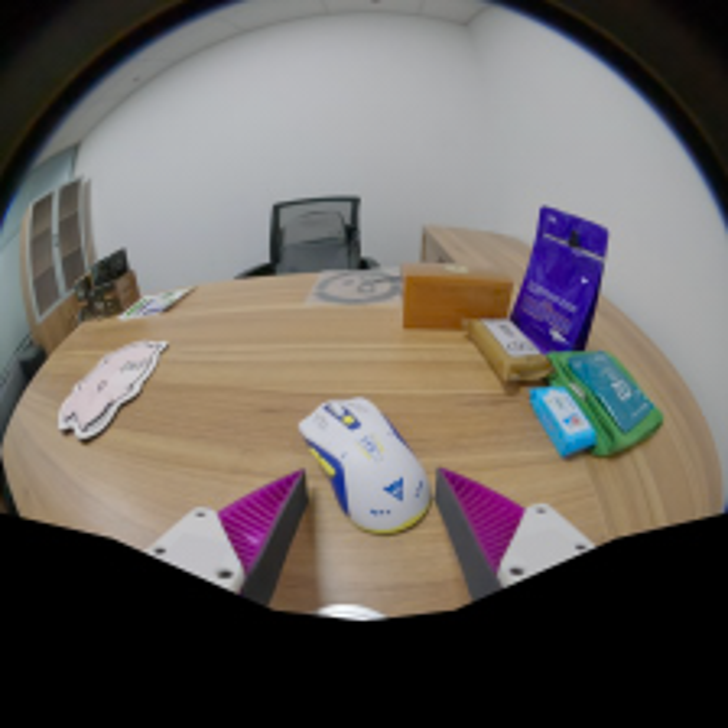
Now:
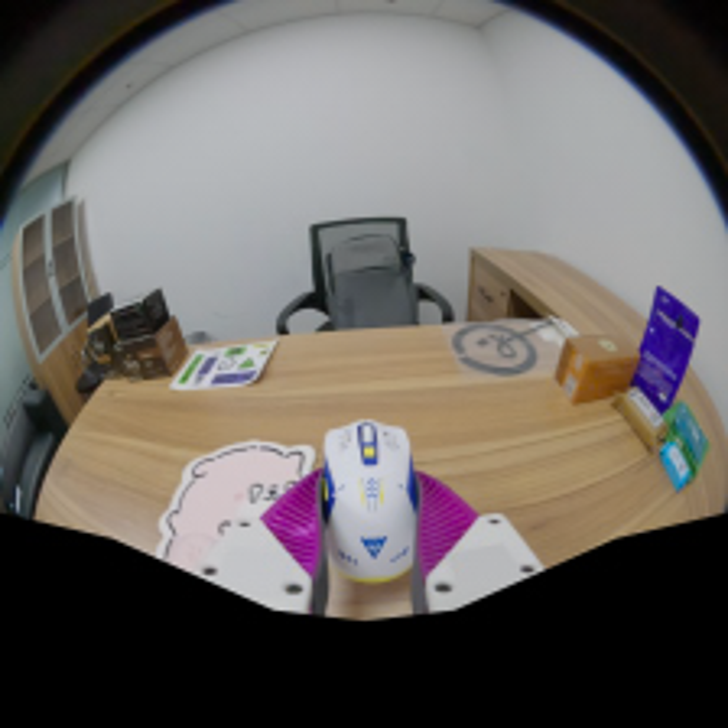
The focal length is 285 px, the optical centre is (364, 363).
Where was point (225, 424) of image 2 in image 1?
[136, 334]
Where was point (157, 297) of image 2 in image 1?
[121, 253]
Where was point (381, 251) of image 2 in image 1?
[328, 226]
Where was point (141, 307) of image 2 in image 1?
[108, 260]
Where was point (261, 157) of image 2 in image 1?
[242, 144]
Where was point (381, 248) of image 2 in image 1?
[328, 223]
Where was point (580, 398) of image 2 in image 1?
[412, 321]
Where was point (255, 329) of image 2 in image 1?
hidden
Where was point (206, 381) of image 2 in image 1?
[141, 313]
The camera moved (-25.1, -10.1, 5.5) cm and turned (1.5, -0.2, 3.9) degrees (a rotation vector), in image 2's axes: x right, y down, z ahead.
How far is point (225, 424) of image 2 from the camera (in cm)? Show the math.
In image 1: (136, 334)
Lens distortion: too large to triangulate
Estimated depth ~ 36.7 cm
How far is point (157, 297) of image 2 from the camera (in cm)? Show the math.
In image 1: (121, 253)
Lens distortion: too large to triangulate
Estimated depth ~ 44.1 cm
